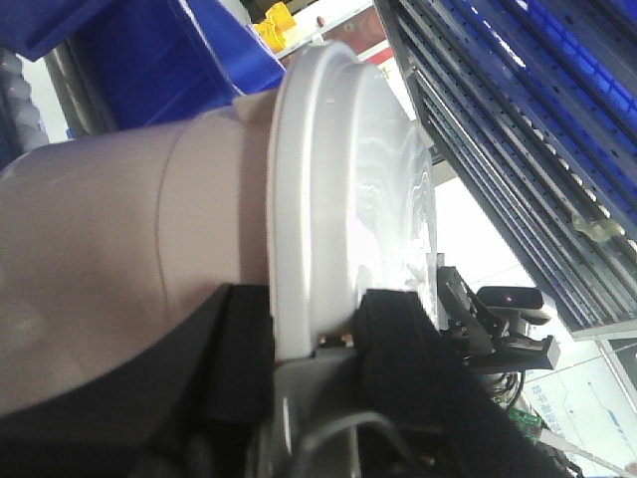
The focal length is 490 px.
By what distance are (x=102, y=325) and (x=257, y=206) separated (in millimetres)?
57

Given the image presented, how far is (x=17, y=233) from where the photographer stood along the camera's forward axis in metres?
0.149

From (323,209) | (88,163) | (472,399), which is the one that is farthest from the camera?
(88,163)

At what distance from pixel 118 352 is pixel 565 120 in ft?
2.614

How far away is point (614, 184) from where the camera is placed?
74.8cm

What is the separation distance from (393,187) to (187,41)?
0.487 m

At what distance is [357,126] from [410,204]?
64 mm

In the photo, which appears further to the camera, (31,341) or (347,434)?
(31,341)

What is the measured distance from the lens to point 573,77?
67.7 cm

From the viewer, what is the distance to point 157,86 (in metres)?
0.593

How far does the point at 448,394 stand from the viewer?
0.081 m

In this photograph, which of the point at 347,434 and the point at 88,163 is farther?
the point at 88,163

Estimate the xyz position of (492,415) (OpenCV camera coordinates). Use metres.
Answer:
(0.028, 0.030, 0.076)

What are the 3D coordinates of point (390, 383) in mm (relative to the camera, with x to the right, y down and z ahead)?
(14, 28, 82)

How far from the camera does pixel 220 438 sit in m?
0.077

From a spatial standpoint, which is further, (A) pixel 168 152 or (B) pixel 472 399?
(A) pixel 168 152

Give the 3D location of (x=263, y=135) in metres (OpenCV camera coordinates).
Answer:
(-0.012, -0.023, 0.136)

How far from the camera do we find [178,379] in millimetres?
76

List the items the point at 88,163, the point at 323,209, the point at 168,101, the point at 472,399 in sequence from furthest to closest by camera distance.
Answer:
the point at 168,101 → the point at 88,163 → the point at 323,209 → the point at 472,399

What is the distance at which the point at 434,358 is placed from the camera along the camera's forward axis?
3.55 inches

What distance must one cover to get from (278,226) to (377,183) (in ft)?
0.147

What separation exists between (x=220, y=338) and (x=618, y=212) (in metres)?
0.833

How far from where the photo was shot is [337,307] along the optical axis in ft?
0.352
